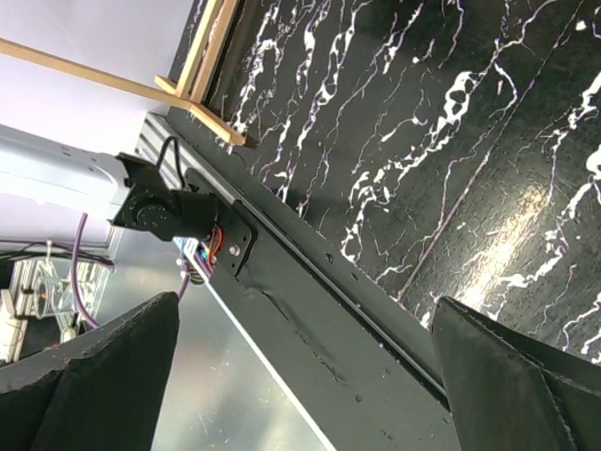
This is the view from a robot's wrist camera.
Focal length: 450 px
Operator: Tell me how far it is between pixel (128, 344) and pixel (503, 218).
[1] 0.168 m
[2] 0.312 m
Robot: 2
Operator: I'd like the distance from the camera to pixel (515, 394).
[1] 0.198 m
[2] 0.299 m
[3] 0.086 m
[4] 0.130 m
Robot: 3
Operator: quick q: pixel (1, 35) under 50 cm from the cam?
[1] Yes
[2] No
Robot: 2
